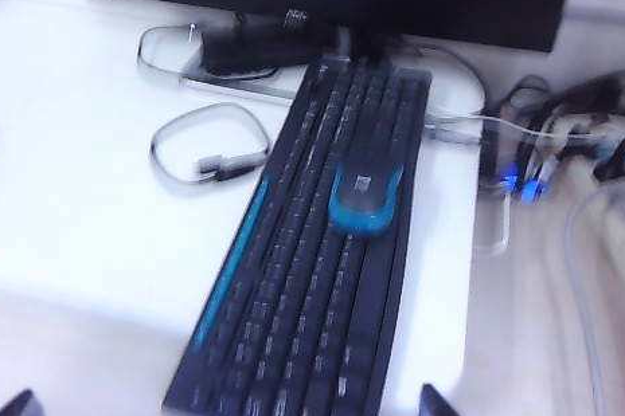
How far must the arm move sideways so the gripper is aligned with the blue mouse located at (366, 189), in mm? 63 mm to the right.
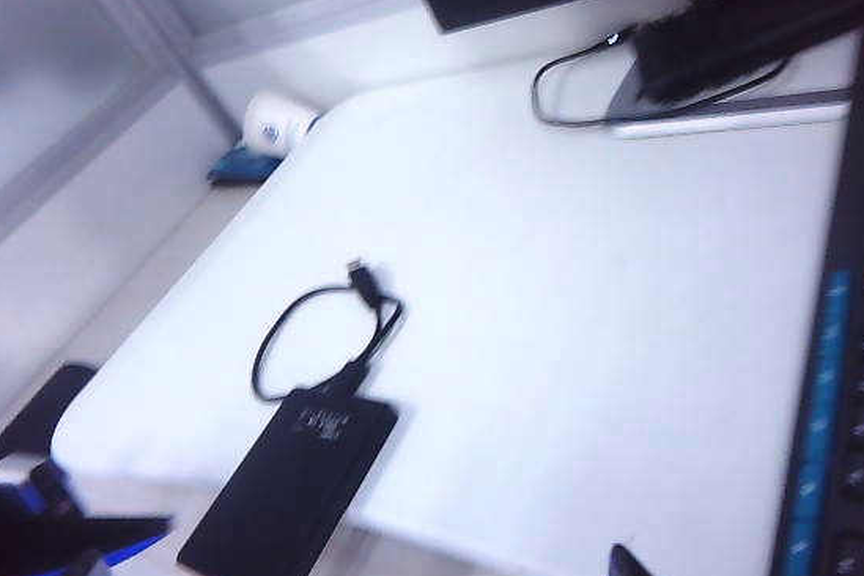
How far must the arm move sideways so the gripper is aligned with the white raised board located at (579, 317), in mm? 85 mm to the right.
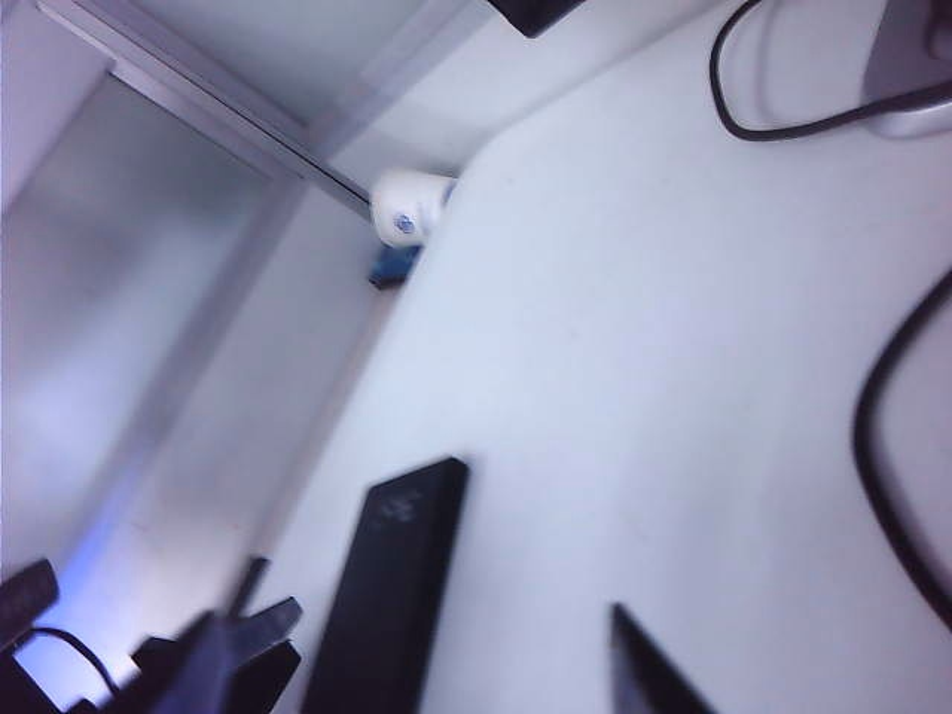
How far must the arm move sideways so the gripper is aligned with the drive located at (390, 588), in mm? 37 mm to the left.
